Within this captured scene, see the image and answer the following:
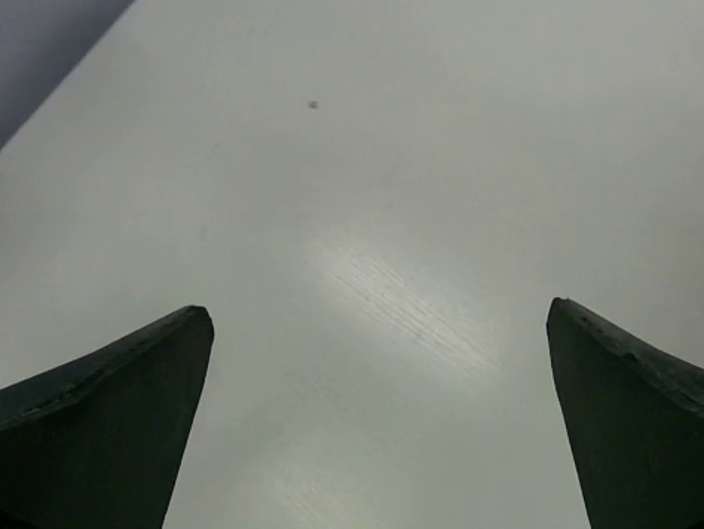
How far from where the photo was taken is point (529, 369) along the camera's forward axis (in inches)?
16.83

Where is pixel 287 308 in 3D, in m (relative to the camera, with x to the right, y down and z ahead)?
(-0.052, 0.036, 0.491)

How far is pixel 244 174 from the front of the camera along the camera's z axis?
53.6 centimetres

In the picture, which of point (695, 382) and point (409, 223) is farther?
point (409, 223)

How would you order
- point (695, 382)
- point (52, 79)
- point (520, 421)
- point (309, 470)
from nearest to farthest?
1. point (695, 382)
2. point (520, 421)
3. point (309, 470)
4. point (52, 79)

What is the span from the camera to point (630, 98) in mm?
458

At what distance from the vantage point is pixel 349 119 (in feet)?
1.712

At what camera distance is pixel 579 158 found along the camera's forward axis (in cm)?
45.7

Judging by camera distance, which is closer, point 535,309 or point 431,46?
point 535,309

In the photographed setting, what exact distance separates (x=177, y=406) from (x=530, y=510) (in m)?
0.347

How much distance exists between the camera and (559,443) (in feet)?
1.344

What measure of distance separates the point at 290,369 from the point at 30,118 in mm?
399

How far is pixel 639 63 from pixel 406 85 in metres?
0.198

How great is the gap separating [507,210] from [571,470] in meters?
0.198

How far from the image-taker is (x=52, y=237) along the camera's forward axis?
57.4 centimetres

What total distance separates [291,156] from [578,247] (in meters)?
0.258

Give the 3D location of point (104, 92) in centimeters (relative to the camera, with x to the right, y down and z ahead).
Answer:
(-25.1, -17.5, 60.7)

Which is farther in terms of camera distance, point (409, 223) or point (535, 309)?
point (409, 223)

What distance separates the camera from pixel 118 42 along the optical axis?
62.1 cm

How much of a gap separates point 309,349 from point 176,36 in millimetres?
358

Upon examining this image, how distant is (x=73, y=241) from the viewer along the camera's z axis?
0.566 metres

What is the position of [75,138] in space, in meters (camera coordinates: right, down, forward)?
(-0.276, -0.126, 0.600)

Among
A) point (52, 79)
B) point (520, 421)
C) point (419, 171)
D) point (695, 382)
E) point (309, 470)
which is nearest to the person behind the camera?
point (695, 382)
